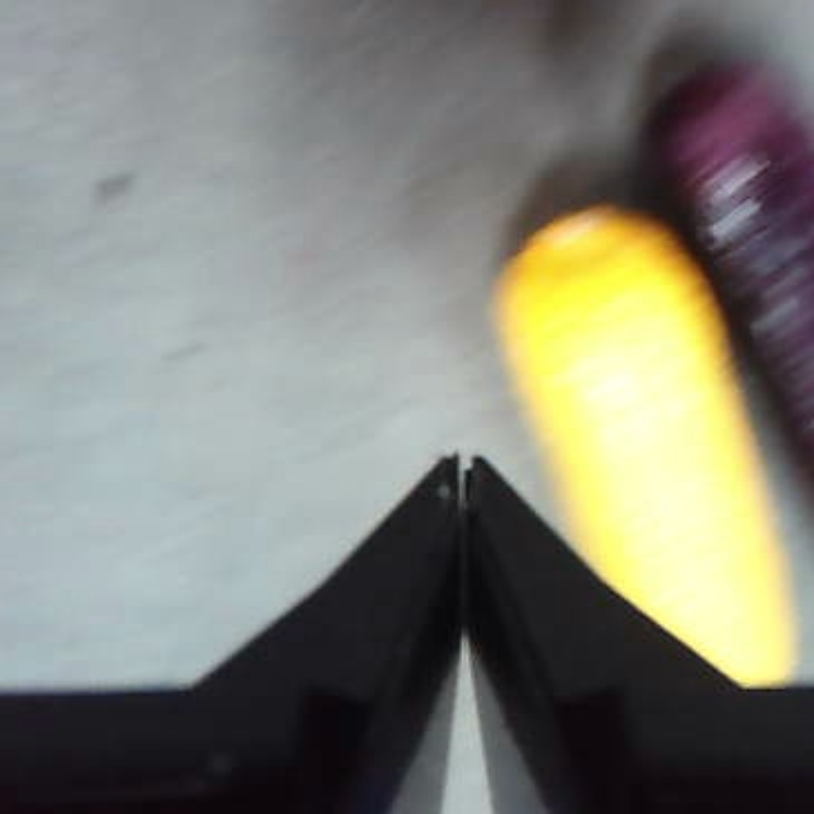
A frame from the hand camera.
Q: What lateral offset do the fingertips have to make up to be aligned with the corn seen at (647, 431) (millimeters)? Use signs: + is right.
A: +39
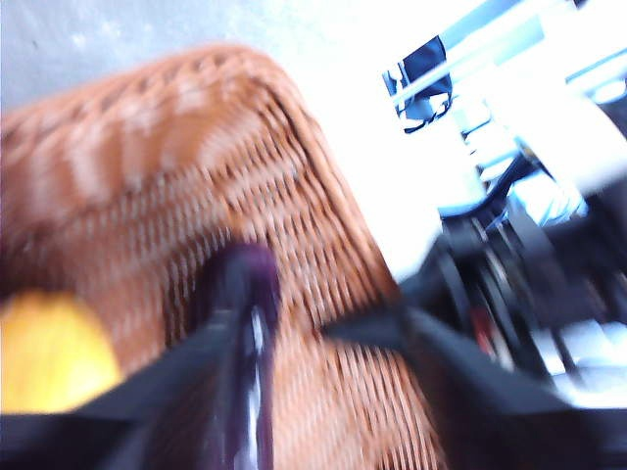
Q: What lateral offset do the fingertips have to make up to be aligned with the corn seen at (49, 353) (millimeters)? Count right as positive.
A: -108
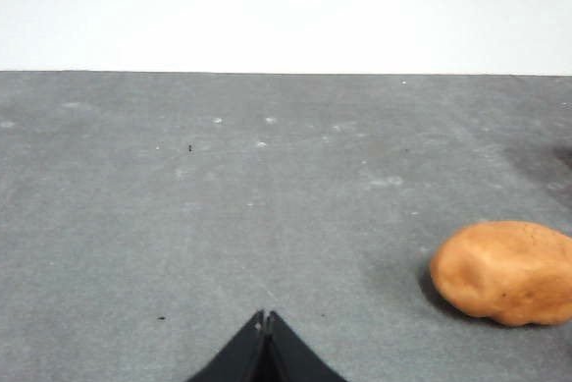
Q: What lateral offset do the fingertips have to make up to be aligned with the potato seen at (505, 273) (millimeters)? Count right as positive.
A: +131
